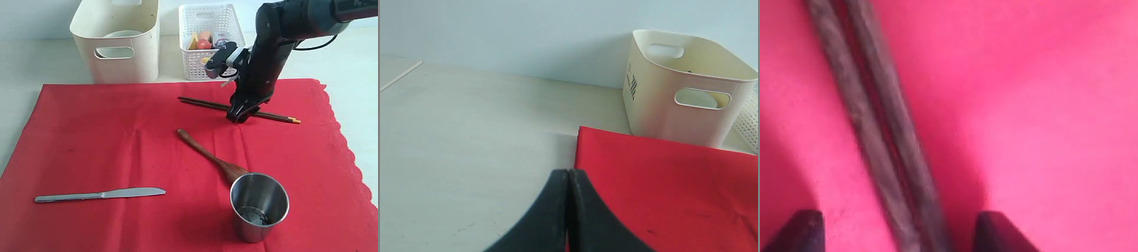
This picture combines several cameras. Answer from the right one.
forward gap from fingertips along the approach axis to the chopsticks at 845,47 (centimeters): 0.7
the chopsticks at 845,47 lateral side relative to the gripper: left
